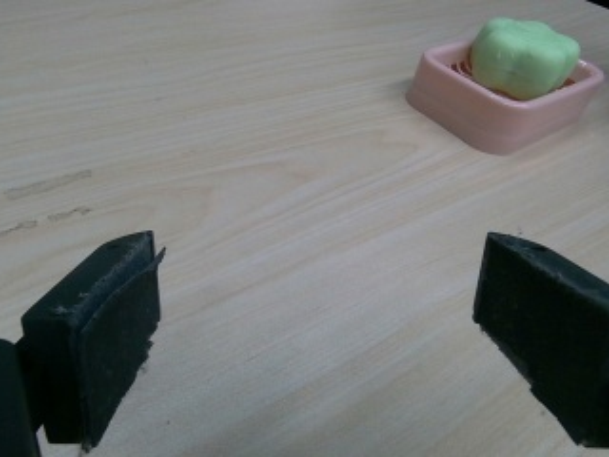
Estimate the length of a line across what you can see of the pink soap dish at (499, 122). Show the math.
Real size ≈ 12.3 cm
Edge pixels: (411, 86), (578, 113)
Apparent size = √((578 − 411)² + (113 − 86)²) = 169 px
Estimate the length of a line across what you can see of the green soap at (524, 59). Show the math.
Real size ≈ 6.2 cm
Edge pixels: (474, 40), (567, 75)
Apparent size = √((567 − 474)² + (75 − 40)²) = 99 px
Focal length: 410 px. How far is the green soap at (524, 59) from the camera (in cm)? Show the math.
Distance from the camera = focal length × real size / apparent size = 410 × 6.2 / 99 = 25.7 cm
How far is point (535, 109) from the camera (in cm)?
24.9
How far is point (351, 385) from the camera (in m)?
0.15
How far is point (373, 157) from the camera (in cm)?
24.7
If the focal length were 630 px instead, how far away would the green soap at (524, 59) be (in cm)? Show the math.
Distance from the camera = focal length × real size / apparent size = 630 × 6.2 / 99 = 39.5 cm
